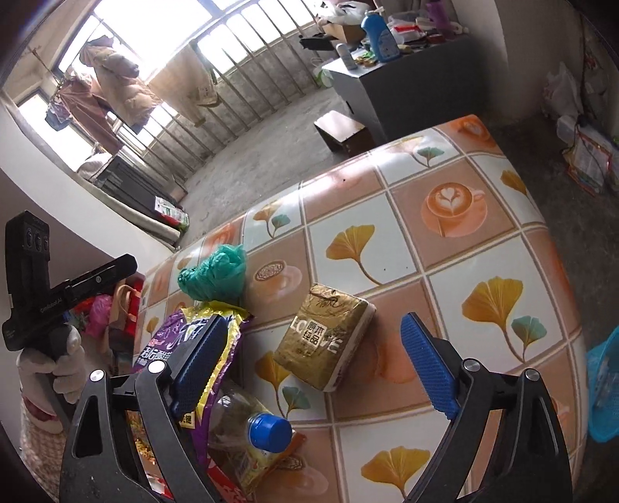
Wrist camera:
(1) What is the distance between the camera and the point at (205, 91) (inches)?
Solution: Around 56.7 in
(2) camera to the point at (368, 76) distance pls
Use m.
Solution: Around 0.575 m
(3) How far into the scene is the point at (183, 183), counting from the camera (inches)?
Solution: Around 84.3 in
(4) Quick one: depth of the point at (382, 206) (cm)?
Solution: Around 22.2 cm
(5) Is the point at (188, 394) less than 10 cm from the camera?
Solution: Yes
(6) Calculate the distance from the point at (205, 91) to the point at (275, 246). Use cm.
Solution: Around 197.3 cm
